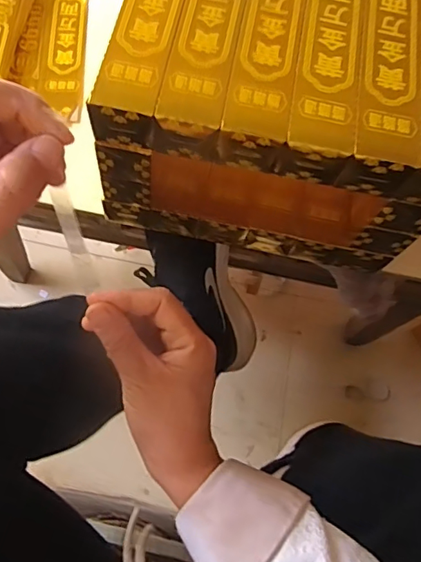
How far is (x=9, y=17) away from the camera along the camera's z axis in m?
0.502

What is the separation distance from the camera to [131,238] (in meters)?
0.671

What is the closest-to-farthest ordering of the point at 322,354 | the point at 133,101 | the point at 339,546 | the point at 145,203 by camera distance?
the point at 133,101 < the point at 339,546 < the point at 145,203 < the point at 322,354

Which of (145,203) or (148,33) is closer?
(148,33)

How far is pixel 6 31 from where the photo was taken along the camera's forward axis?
1.623 feet

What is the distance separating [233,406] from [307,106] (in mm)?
688

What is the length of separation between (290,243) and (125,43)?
0.217m

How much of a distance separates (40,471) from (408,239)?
70.7 centimetres

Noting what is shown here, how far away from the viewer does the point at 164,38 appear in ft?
1.078

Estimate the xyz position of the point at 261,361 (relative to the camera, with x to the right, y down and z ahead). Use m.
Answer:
(0.094, 0.149, 0.971)

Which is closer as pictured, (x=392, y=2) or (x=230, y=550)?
(x=230, y=550)

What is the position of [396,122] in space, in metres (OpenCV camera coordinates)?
(0.120, -0.103, 0.324)

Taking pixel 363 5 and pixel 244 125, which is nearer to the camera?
pixel 244 125

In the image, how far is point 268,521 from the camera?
32.4cm

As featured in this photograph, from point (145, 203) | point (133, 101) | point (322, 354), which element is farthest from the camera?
point (322, 354)

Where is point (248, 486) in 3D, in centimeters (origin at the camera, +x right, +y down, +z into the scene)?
(2.3, 13.0, 33.5)

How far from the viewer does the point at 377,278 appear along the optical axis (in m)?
0.655

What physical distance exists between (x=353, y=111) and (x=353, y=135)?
1.9 centimetres

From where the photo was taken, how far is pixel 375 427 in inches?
38.20

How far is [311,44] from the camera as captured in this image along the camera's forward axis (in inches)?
13.40

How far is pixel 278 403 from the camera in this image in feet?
3.146

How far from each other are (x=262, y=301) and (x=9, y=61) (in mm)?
658

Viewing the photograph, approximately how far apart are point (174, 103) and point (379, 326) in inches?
26.62
